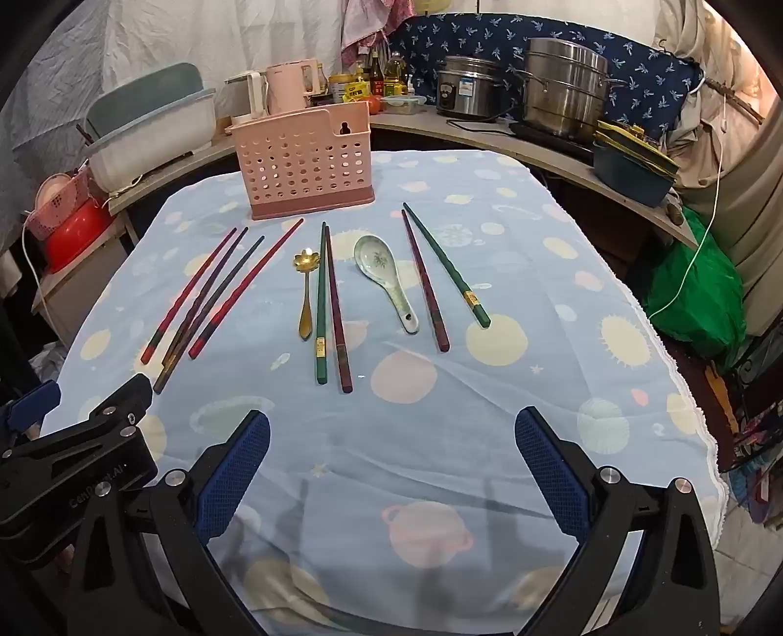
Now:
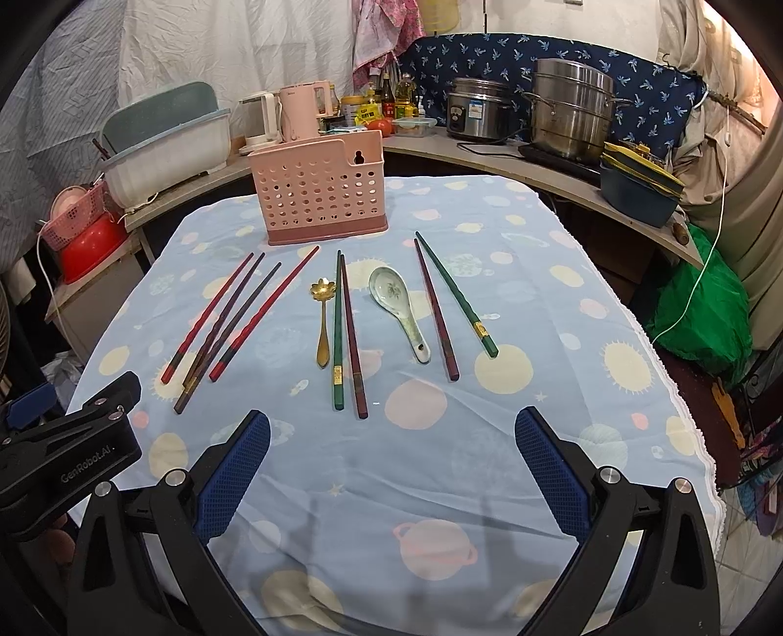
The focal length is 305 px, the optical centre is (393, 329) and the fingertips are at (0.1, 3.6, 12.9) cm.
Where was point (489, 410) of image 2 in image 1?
[482, 382]
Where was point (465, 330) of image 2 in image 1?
[455, 300]
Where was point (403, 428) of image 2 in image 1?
[389, 402]
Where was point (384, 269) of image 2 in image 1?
[370, 238]
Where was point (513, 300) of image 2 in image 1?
[505, 270]
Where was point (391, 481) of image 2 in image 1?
[377, 460]
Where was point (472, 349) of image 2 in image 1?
[463, 319]
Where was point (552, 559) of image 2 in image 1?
[554, 545]
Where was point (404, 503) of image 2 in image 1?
[392, 484]
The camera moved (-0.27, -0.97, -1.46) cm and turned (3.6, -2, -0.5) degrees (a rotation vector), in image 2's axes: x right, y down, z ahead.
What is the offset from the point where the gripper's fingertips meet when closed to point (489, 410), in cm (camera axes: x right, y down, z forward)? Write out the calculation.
Match in image 1: (482, 382)
Lens distortion: small
Corrected for the turn = (482, 382) rotated by (-3.6, 2, 0.5) degrees = (494, 404)
Shift in y = 404 - 410 = -6 px, too small to triangulate
Estimated depth: about 21.9 cm
Right of the camera: about 7.3 cm
Down from the camera: about 6.2 cm
From the fingertips = (right, down, depth) - fingertips = (7.3, 6.2, 21.9) - (0.1, 3.6, 12.9) = (7.2, 2.6, 9.0) cm
Would the fingertips close on that exact spot? no
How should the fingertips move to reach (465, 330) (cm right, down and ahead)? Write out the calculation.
Match in image 1: (455, 300)
Lens distortion: too large to triangulate
Estimated depth: about 28.3 cm
Right of the camera = (x - centre x) * depth / focal length = (465 - 393) * 28.3 / 305 = 6.7 cm
Down from the camera = (y - centre y) * depth / focal length = (330 - 329) * 28.3 / 305 = 0.1 cm
From the fingertips = (right, down, depth) - fingertips = (6.7, 0.1, 28.3) - (0.1, 3.6, 12.9) = (6.6, -3.5, 15.4) cm
Would the fingertips close on that exact spot? no
